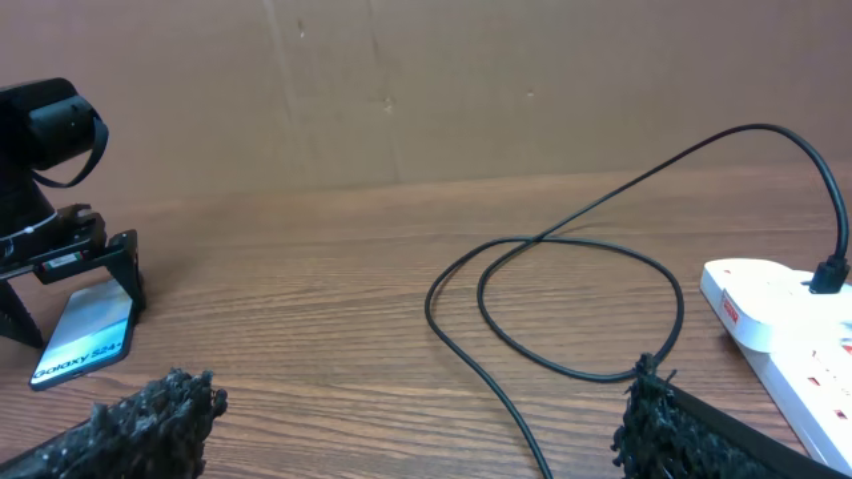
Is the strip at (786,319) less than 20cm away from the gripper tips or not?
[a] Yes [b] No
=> [b]
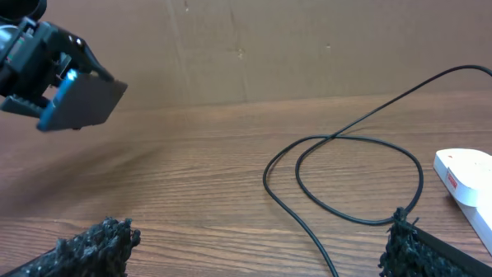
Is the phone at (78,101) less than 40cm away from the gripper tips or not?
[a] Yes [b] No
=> [a]
